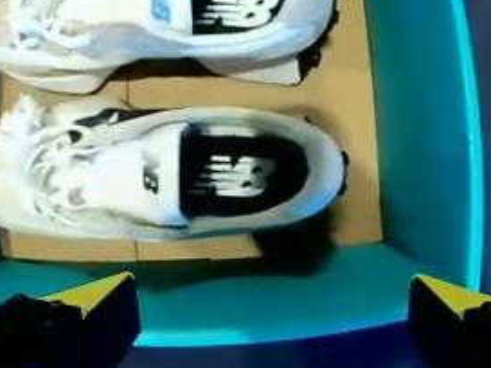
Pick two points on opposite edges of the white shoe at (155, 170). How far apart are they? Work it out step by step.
Physical size ~ 7.2 cm
Opposite edges: (153, 238), (157, 109)
Apparent size = sqrt((157 - 153)**2 + (238 - 109)**2) = 129 px
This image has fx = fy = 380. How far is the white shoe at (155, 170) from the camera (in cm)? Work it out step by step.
Distance = focal length * physical size / apparent size = 380 * 7.2 / 129 = 21.2 cm
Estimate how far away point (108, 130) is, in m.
0.214
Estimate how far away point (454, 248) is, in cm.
19.7
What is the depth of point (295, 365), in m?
0.305
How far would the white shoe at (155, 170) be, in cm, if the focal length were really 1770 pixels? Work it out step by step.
Distance = focal length * physical size / apparent size = 1770 * 7.2 / 129 = 98.8 cm
